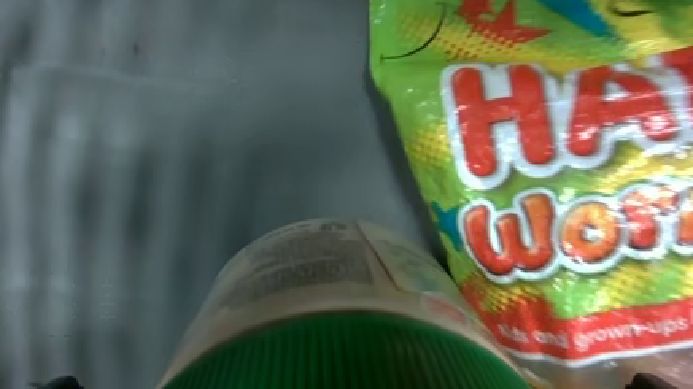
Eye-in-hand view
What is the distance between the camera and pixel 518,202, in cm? Around 9.8 centimetres
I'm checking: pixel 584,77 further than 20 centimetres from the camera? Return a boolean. False
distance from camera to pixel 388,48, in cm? Around 11.3 centimetres
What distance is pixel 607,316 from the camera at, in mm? Around 95 millimetres
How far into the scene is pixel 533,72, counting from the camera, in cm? Around 10.0 centimetres
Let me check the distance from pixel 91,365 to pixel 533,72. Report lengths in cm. Around 12.7 centimetres
